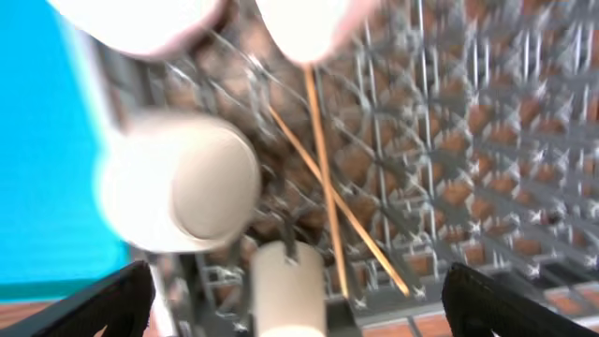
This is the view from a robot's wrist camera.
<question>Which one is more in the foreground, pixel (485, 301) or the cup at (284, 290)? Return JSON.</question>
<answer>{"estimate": "pixel (485, 301)"}</answer>
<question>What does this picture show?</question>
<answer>A blurry view from above shows a dark wire rack holding several rounded white items and two thin brown sticks, with a bright blue surface on the left and dark gripper tips at the bottom edge.</answer>
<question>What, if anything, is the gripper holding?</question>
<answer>The gripper doesn't appear to be holding anything.</answer>
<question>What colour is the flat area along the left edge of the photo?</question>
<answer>It is bright blue.</answer>
